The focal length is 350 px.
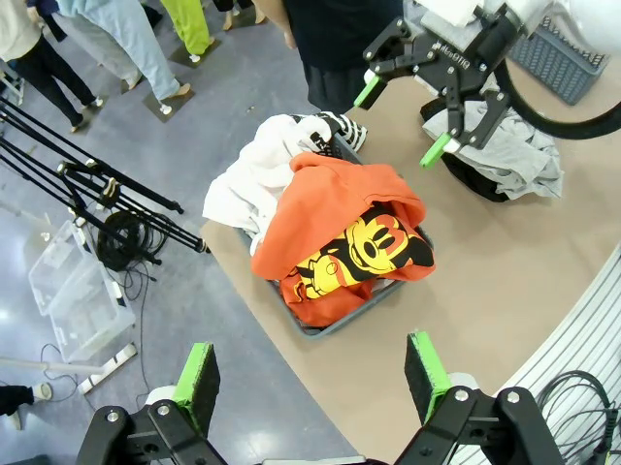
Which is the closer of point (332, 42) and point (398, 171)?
point (398, 171)

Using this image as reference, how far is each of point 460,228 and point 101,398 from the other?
1918mm

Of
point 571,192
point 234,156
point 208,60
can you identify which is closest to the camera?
point 571,192

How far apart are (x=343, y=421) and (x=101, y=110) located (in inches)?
108.16

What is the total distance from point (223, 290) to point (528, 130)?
4.599 ft

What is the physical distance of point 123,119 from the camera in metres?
2.17

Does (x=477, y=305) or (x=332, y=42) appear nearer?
(x=477, y=305)

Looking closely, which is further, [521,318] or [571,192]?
[571,192]

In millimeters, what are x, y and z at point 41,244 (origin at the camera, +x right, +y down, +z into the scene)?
(-1932, 83, 2005)

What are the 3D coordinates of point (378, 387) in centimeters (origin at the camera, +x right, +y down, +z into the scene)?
(11.4, 25.3, 53.2)

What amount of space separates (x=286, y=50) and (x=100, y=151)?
4.769 ft

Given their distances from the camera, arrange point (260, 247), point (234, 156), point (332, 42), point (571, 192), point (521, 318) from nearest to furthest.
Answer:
point (260, 247), point (521, 318), point (571, 192), point (332, 42), point (234, 156)

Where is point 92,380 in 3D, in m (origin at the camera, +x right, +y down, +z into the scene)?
(-1.174, 0.798, 1.527)

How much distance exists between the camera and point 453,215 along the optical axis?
59.6 cm

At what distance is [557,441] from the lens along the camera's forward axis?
516 mm

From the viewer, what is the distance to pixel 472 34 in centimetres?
24.1

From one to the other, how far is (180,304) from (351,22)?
56.28 inches

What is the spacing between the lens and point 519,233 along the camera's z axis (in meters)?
0.56

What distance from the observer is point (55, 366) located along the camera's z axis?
3.976ft

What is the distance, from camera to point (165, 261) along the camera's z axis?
171.2cm

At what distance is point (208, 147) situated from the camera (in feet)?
6.21

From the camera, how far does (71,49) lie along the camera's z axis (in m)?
2.88

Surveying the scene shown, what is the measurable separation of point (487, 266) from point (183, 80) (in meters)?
2.27
